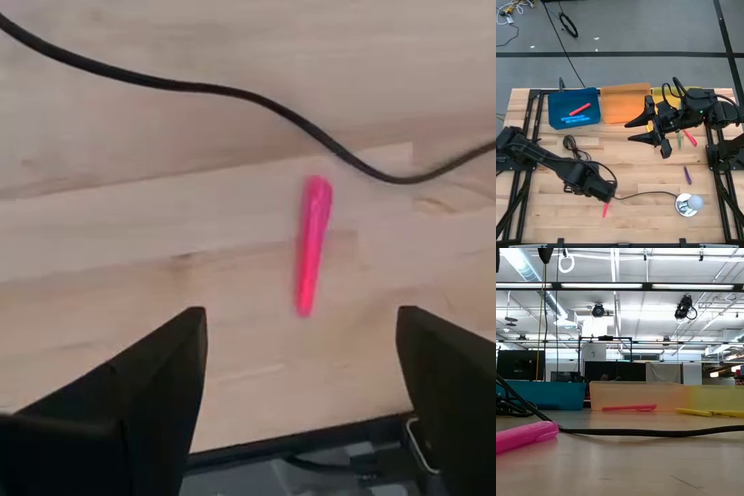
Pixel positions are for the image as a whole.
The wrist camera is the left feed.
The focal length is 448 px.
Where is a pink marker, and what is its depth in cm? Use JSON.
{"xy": [312, 242], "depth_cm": 26.2}
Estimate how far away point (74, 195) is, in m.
0.239
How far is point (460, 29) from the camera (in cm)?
23.3
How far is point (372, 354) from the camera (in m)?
0.309
